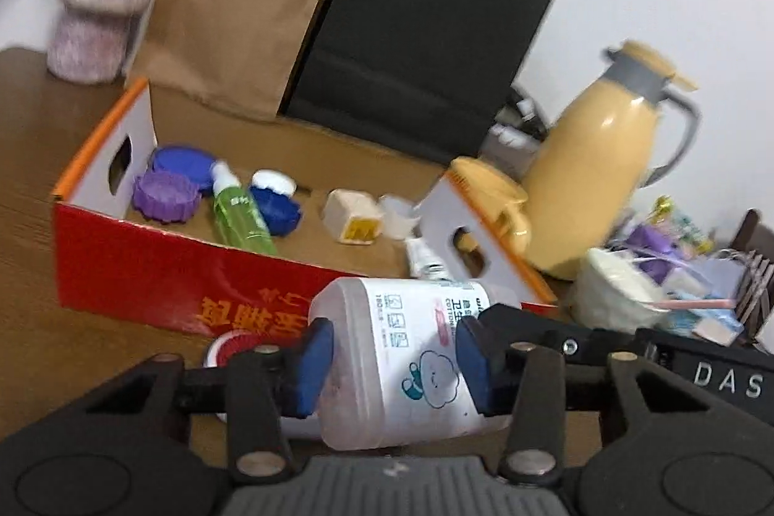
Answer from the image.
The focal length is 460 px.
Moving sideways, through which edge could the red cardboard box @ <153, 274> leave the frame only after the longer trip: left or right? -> right
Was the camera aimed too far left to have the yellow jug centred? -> yes
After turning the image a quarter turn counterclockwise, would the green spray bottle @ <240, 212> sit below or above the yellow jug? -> below
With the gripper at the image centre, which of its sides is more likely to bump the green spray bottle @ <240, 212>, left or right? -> left
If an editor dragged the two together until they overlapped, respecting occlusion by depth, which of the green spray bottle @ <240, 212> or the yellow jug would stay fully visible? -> the green spray bottle
